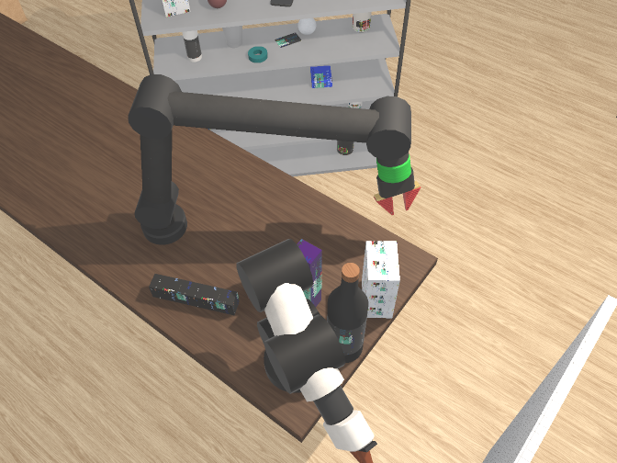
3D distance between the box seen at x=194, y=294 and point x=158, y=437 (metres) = 0.92
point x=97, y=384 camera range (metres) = 2.14
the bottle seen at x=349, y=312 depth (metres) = 1.13
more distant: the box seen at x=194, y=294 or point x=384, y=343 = point x=384, y=343
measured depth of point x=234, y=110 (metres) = 1.15
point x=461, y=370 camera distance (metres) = 2.17
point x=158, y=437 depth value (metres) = 2.03
